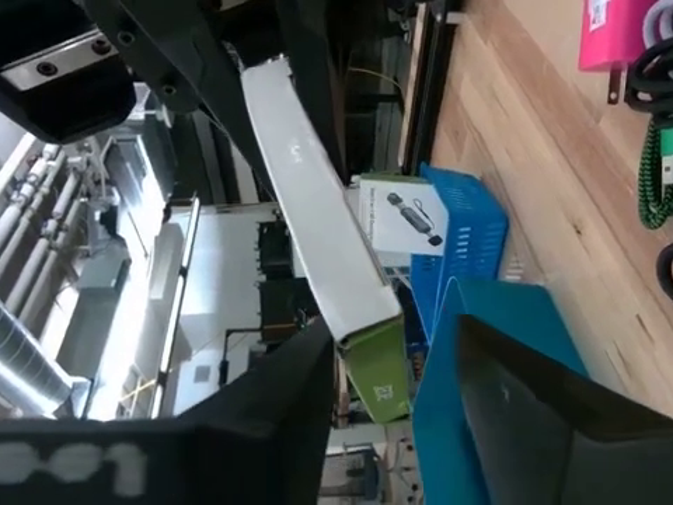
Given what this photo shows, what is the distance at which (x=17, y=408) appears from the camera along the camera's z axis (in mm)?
3066

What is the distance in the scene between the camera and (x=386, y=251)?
1.590 feet

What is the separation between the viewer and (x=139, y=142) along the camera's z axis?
491.9 centimetres

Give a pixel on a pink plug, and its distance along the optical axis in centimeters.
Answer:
(620, 32), 19.5 centimeters

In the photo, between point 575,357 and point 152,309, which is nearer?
point 575,357

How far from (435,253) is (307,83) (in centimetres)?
35.0

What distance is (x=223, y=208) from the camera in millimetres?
5346

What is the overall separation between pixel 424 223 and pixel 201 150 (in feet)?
16.88

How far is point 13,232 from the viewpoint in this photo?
335.4 cm

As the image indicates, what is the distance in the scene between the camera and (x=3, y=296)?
3.20 metres

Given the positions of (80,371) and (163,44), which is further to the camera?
(80,371)

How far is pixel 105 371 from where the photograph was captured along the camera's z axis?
3654 mm

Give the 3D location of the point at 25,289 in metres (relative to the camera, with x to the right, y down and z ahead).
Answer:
(-2.285, 0.274, 3.427)

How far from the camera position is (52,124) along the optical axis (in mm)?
179

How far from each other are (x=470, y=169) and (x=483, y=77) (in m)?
0.09

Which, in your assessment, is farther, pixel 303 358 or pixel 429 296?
pixel 429 296

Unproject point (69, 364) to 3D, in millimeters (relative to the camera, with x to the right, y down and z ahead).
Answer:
(-2086, 873, 3621)

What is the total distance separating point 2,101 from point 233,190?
538.9cm
